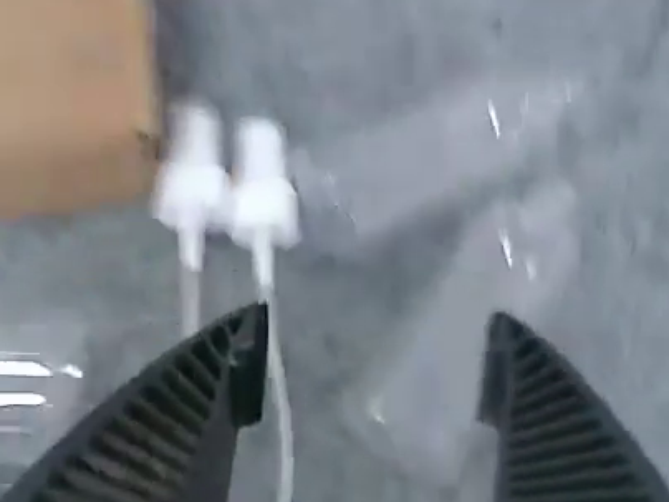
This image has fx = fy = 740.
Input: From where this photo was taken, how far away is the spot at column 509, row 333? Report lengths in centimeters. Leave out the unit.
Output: 11.5
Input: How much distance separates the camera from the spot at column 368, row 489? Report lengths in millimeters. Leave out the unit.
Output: 244
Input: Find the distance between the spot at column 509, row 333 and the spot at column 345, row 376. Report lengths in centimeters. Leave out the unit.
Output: 14.1
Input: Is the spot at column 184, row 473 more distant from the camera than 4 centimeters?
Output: Yes.
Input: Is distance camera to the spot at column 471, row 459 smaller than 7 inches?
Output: No.
